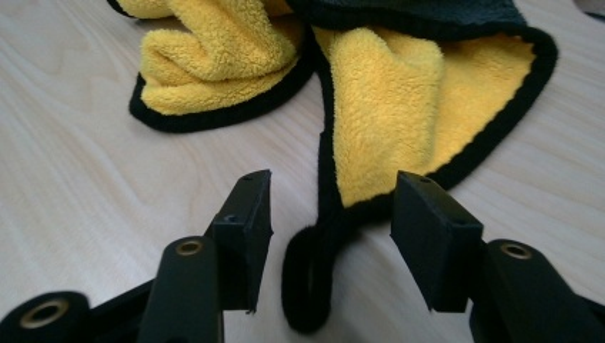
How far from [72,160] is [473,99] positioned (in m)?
0.196

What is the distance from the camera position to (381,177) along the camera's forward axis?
0.414ft

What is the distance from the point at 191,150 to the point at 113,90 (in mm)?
66

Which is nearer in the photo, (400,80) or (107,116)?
(400,80)

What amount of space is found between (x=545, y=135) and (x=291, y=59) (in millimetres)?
129

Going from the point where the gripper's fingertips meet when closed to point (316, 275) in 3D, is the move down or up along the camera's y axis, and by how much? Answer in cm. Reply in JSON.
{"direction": "down", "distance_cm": 3.0}

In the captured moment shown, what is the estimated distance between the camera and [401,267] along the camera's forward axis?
11.5cm

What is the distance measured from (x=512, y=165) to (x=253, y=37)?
0.129 metres

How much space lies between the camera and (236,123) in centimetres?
15.4

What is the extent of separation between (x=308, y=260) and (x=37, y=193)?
123 mm

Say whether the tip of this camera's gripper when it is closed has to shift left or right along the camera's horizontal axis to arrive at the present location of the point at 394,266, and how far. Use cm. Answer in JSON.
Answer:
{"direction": "right", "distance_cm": 2.6}

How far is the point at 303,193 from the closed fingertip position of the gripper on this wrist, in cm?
2.2

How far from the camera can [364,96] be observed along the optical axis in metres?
0.131

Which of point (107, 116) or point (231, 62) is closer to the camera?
point (231, 62)

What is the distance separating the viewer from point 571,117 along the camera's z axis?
15.1cm

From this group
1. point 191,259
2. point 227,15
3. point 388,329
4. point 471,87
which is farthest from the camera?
point 471,87

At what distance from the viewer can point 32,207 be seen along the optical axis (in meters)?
0.132

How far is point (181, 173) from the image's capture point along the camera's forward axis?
5.50 inches

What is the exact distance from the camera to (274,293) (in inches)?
4.39

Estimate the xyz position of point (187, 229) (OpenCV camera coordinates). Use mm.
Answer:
(-46, 24, 125)

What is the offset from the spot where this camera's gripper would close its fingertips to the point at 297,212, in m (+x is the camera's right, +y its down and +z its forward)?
(-0.011, 0.010, 0.016)

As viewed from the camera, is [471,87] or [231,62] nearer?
[231,62]

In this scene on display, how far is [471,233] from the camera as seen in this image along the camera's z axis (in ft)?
0.218

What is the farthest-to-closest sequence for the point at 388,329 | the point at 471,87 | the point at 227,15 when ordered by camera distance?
1. the point at 471,87
2. the point at 227,15
3. the point at 388,329

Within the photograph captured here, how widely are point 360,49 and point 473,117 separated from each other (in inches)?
2.51

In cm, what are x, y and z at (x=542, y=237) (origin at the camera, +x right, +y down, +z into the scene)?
(9.4, 2.6, 12.0)

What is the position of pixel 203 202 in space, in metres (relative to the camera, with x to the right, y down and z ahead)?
(-0.042, 0.013, 0.132)
